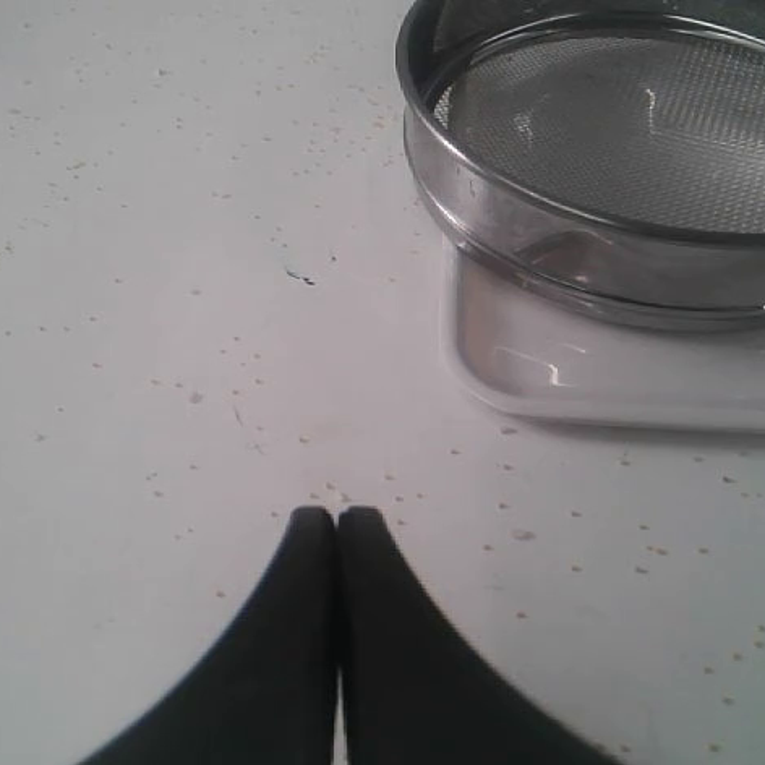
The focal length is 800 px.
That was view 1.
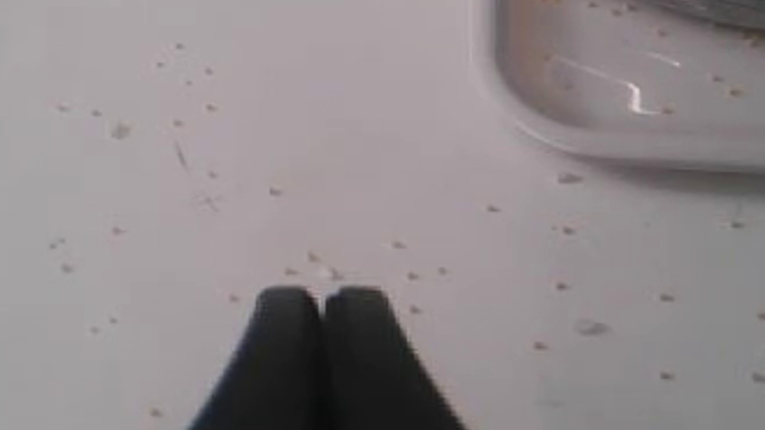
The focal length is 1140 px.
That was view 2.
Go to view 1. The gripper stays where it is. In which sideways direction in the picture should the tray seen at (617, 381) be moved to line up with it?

left

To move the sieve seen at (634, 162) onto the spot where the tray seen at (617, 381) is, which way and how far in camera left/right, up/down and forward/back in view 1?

26 mm to the left, 87 mm down, 53 mm back

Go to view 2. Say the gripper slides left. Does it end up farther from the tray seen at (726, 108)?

yes

